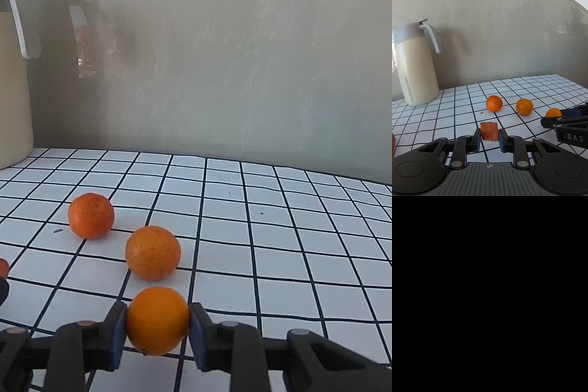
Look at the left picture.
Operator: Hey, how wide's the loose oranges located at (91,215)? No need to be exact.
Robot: 4 centimetres
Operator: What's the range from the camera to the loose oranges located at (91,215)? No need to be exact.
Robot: 26 centimetres
